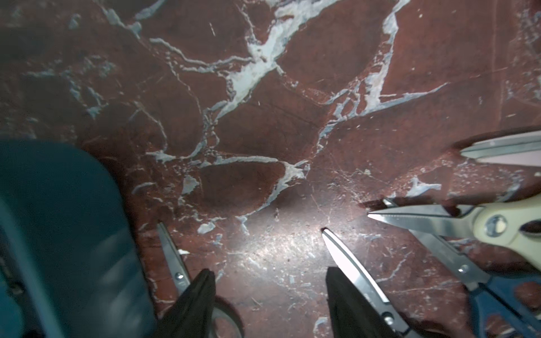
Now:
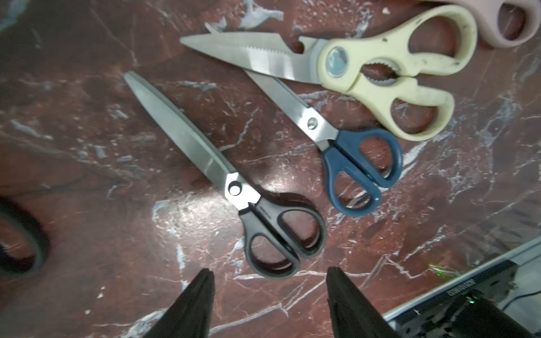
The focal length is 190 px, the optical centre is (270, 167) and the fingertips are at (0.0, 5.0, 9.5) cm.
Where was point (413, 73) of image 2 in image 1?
out of view
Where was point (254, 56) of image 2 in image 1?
[420, 222]
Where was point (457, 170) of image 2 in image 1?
out of view
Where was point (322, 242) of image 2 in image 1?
out of view
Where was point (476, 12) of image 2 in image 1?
out of view
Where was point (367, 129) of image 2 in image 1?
[522, 276]
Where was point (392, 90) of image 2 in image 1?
out of view
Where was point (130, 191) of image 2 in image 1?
[303, 308]
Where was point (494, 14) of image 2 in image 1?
out of view
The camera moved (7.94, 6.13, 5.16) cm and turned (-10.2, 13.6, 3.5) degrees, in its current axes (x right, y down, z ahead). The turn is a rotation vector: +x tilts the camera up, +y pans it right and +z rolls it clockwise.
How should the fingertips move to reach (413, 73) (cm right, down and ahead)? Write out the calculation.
Same point in image 1: out of view, so can't triangulate
Depth: about 13.0 cm
Right of the camera: about 9.8 cm
Down from the camera: about -6.1 cm
From the fingertips = (right, down, depth) - fingertips = (9.8, -6.1, 13.0) - (0.0, 5.0, 9.5) = (9.8, -11.1, 3.5) cm
Is that point where the fingertips would close? no
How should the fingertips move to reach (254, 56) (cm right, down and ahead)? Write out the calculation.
Same point in image 1: (420, 222)
Lens distortion: small, but non-square pixels can throw off triangulation
Depth: about 10.4 cm
Right of the camera: about -0.8 cm
Down from the camera: about -5.7 cm
From the fingertips = (right, down, depth) - fingertips = (-0.8, -5.7, 10.4) - (0.0, 5.0, 9.5) = (-0.8, -10.7, 0.9) cm
Is that point where the fingertips would close? no
